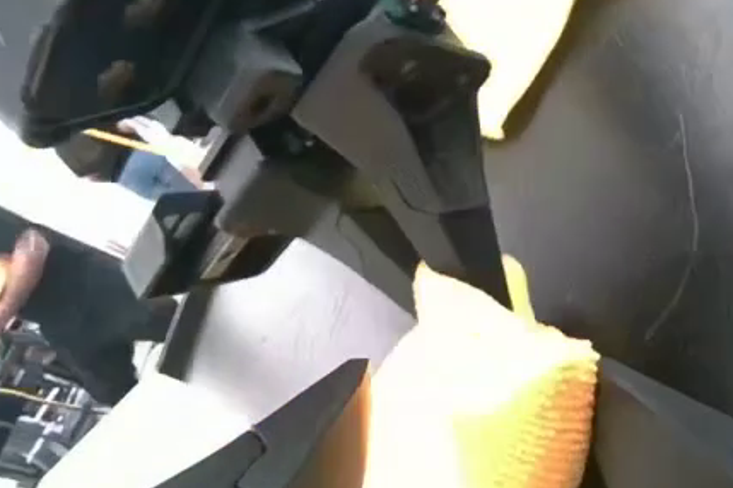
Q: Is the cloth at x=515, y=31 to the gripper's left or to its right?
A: Right, as far as I can tell.
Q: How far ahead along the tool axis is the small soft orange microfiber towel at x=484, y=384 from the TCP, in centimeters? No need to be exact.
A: That'd be 1 centimeter.
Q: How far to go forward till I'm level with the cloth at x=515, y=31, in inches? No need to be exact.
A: The cloth at x=515, y=31: 8 inches.
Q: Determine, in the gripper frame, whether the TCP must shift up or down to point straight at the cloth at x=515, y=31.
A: Move the gripper up.
